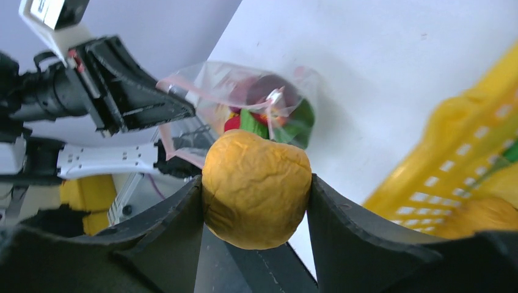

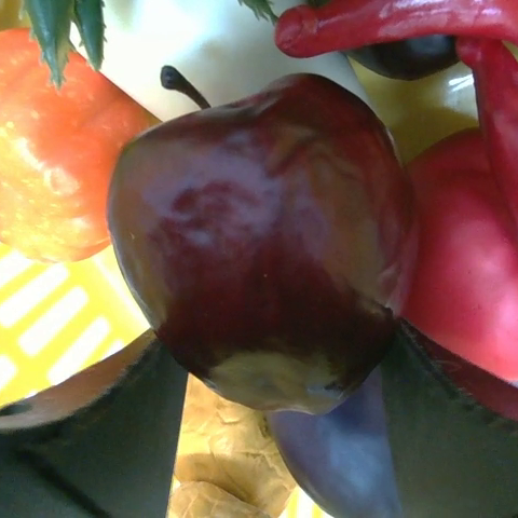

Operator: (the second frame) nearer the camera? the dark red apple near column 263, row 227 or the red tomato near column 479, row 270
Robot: dark red apple
